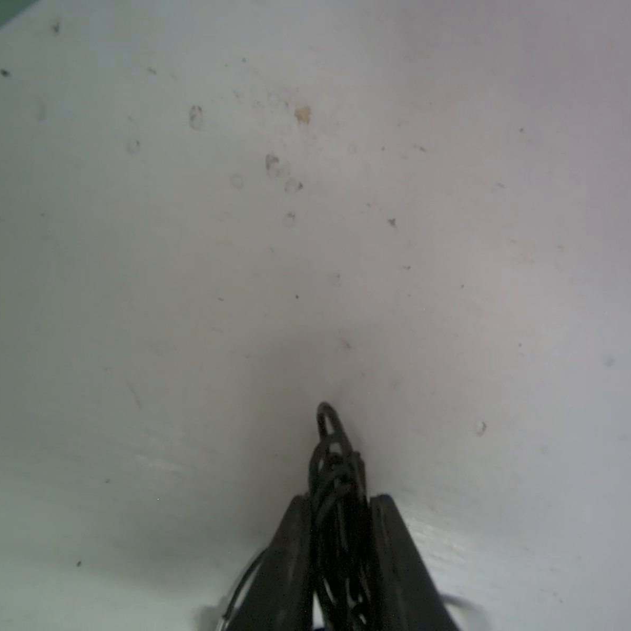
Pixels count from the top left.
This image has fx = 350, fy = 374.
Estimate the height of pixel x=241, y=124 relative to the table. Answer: 0.0 centimeters
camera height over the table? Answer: 9.7 centimeters
